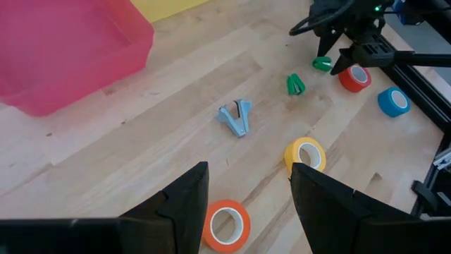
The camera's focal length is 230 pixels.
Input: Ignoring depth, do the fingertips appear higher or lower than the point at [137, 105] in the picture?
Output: The fingertips are lower in the picture.
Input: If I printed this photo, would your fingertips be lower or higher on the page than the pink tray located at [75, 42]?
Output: In the photo, the fingertips appear lower than the pink tray located at [75, 42].
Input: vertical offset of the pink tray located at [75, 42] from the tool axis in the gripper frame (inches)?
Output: Move the gripper 2.4 in up.
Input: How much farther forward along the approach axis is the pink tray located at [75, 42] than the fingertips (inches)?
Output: Still 10.2 in.
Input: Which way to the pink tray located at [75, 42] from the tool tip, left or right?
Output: Left, as far as I can tell.
